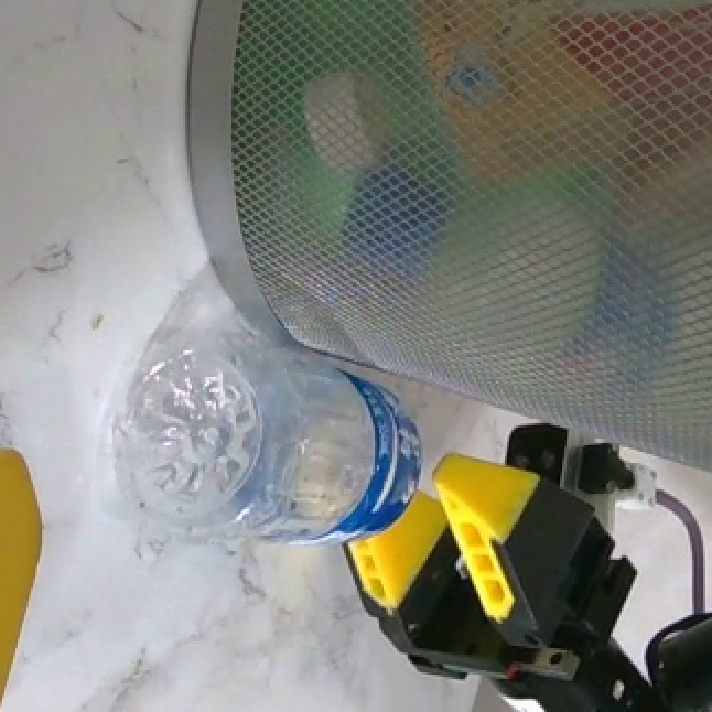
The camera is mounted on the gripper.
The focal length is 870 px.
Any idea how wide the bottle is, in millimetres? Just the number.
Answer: 70
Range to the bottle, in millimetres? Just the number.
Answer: 327
